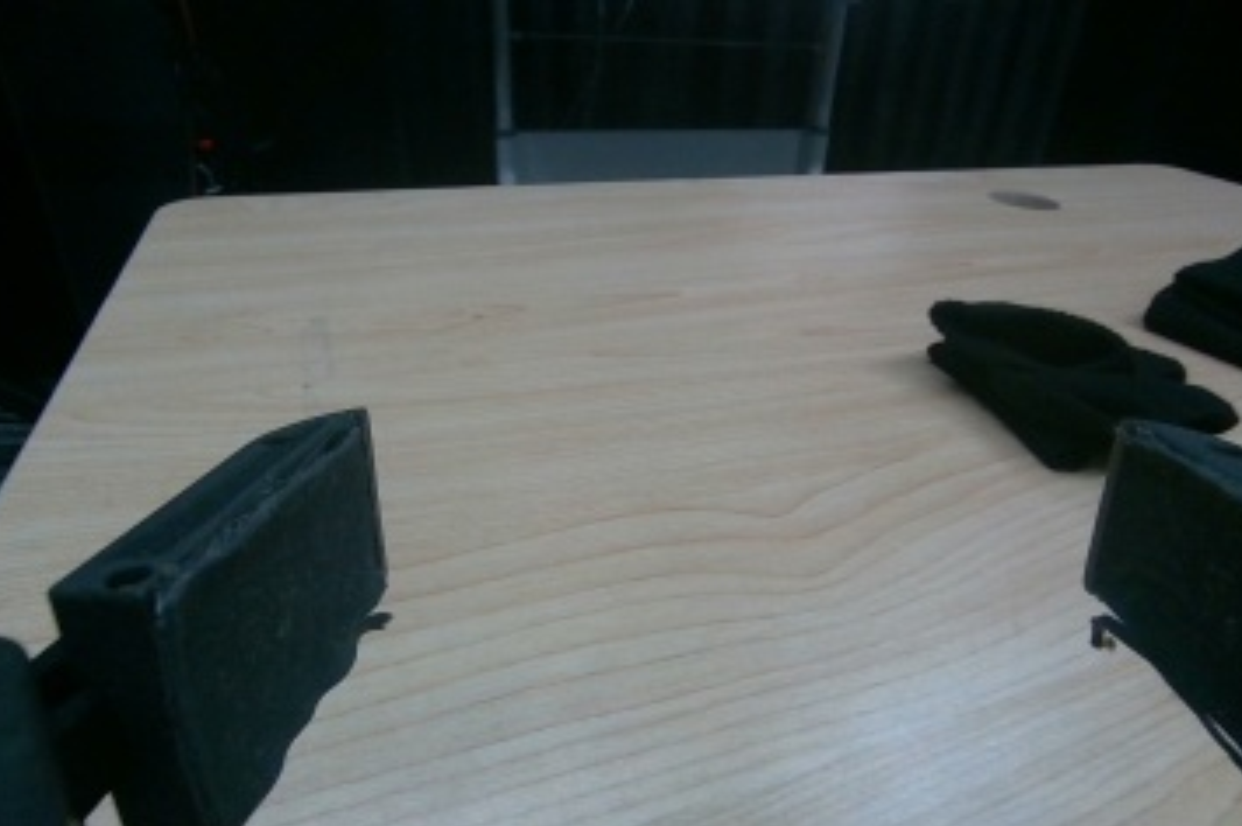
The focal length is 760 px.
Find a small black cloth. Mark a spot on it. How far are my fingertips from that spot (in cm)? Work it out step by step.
Where the fingertips would meet: pixel (729, 471), depth ≈ 11.4 cm
Small black cloth: pixel (1054, 372), depth ≈ 24.9 cm
Ahead = object depth - fingertip depth = 24.9 - 11.4 = 13.5 cm
Right of the fingertips ≈ 11.9 cm
Down from the fingertips ≈ -2.3 cm
Distance = √(ahead² + right² + down²) = √(13.5² + 11.9² + (-2.3)²) = 18.1 cm
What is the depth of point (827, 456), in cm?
24.5
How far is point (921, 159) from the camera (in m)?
1.88
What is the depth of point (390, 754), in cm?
14.6
